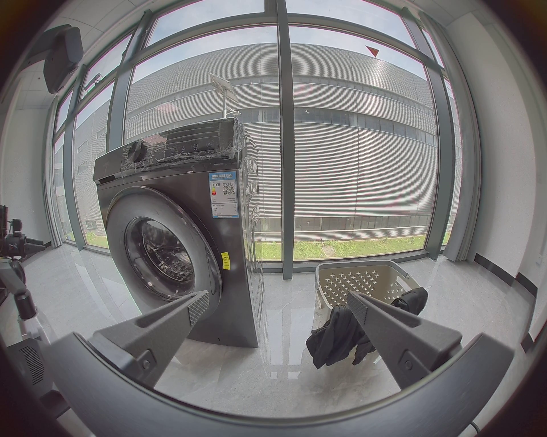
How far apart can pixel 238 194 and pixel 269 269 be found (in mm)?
866

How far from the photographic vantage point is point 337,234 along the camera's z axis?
107.9 centimetres

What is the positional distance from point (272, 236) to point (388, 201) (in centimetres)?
96.9

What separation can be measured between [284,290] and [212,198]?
2.616 feet

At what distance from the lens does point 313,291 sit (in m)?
0.876

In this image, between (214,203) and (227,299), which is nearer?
(214,203)

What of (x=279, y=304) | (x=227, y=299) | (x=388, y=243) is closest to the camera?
(x=227, y=299)

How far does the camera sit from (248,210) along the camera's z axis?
1.362 feet

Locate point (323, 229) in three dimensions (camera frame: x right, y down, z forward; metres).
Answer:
(0.372, 0.085, 1.067)

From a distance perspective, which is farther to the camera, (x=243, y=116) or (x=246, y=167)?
(x=243, y=116)

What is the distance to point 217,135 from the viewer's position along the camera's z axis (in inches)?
11.62

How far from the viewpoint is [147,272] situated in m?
0.441

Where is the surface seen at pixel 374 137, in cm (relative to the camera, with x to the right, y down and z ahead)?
(72.9, -58.5, 85.7)

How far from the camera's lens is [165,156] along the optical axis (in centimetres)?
30.0

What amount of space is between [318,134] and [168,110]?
3.690 ft

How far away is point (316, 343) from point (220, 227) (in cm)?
43.4

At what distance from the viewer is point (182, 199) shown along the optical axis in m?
0.336

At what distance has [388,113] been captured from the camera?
78.8 cm

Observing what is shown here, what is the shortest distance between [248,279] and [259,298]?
0.273 meters

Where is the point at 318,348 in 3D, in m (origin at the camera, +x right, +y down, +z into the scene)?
(0.129, 0.372, 0.324)

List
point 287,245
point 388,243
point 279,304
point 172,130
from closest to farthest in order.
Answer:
point 172,130, point 279,304, point 287,245, point 388,243

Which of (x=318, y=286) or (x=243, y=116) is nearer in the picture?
(x=318, y=286)

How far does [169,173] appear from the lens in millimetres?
315
